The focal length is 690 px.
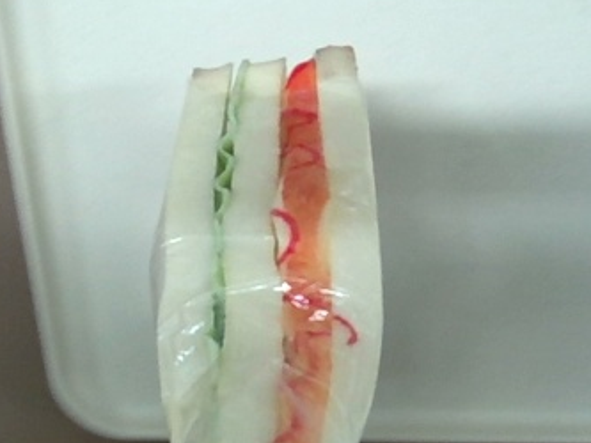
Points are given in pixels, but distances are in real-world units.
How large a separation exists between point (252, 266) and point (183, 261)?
0.01 m

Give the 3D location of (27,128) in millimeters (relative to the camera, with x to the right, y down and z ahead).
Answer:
(-112, -39, 294)

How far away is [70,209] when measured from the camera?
1.003ft

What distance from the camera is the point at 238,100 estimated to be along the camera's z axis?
19.3 cm

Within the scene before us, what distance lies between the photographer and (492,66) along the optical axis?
275 mm

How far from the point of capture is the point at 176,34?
28.0 centimetres

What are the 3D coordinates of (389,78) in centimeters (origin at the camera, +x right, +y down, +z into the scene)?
(3.8, -5.7, 27.9)

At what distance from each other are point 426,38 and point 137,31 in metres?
0.11

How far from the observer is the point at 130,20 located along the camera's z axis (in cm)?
27.9

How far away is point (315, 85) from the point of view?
0.19 m

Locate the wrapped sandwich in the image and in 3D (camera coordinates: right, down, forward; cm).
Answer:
[268, 280], at (-0.6, 1.3, 15.0)

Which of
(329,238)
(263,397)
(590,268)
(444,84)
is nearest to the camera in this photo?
(263,397)

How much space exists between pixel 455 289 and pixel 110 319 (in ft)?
0.53

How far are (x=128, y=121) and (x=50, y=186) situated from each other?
0.152 ft

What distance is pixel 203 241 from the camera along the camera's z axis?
156 mm

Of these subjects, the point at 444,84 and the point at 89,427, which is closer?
the point at 444,84

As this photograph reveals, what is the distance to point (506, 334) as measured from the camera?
12.31 inches

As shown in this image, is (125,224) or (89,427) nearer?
(125,224)
